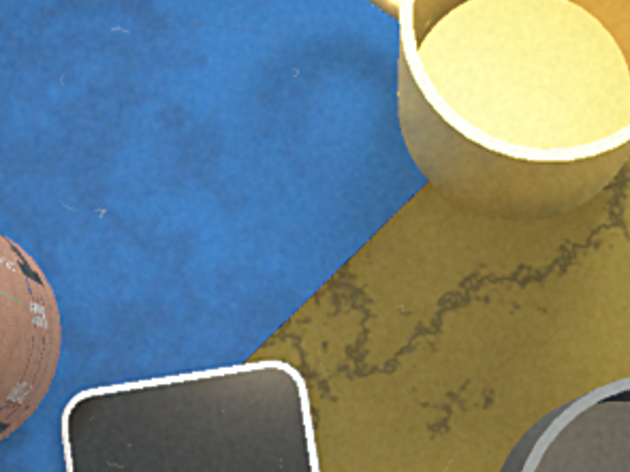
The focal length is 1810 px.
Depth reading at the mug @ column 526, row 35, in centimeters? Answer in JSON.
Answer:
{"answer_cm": 57.6}
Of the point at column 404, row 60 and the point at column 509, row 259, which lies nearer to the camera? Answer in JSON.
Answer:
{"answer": "point at column 404, row 60"}
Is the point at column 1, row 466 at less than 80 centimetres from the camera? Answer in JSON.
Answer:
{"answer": true}
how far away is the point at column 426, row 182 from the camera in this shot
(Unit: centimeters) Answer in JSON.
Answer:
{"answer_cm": 57.5}
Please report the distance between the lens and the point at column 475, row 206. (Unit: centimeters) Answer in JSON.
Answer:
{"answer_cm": 56.1}
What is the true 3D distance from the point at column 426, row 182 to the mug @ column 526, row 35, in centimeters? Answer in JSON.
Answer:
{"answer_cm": 5.7}
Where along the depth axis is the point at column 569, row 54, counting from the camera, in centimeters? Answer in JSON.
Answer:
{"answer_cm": 57.5}
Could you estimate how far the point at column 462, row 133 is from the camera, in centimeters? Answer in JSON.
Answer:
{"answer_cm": 46.9}
